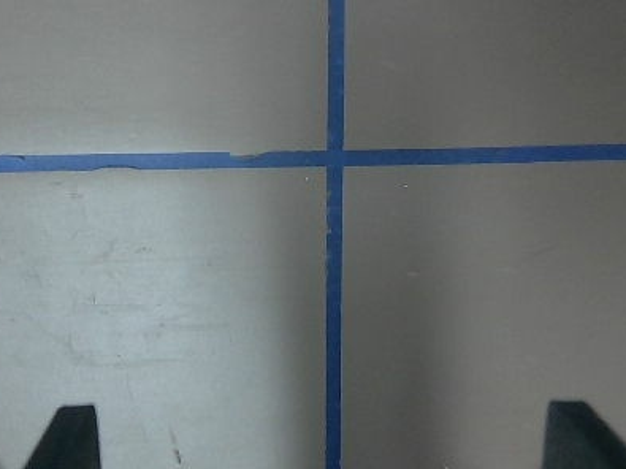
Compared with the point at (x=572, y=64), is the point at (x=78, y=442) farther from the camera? no
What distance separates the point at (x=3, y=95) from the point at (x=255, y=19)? Looks like 15.4cm.
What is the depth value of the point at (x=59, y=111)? That's 42.8cm.
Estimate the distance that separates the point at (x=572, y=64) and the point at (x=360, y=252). They're about 16.8cm apart.
